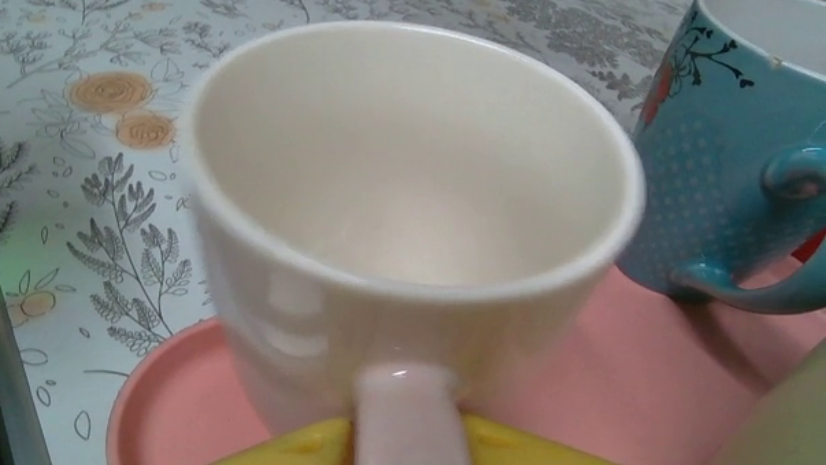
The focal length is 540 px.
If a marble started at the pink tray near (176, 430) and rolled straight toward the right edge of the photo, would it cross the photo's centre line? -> yes
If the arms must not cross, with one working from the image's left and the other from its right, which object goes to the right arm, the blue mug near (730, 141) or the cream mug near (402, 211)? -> the blue mug
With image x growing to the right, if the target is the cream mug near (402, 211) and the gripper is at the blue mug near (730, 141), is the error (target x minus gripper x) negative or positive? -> negative
